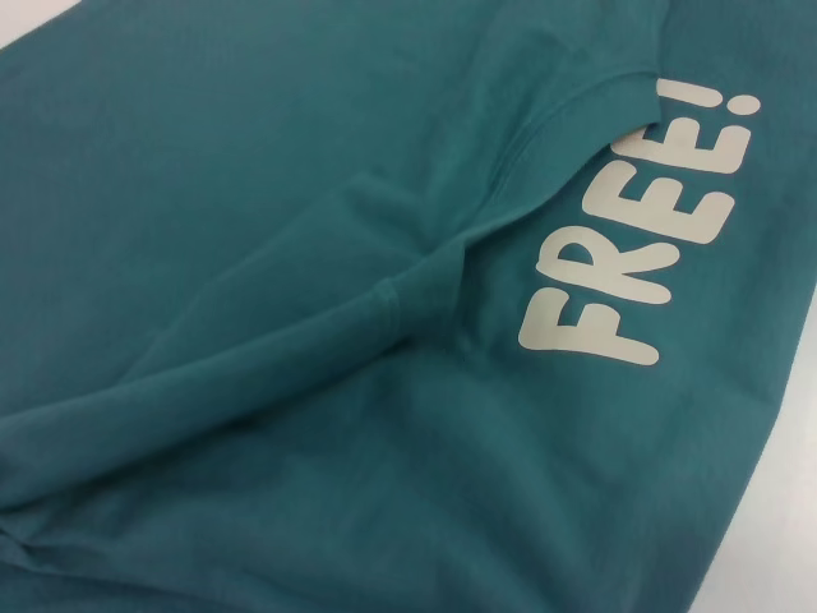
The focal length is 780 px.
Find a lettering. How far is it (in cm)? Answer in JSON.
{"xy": [638, 216], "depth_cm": 29.7}
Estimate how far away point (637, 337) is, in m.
0.260
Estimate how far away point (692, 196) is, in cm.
30.1
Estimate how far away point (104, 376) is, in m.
0.270
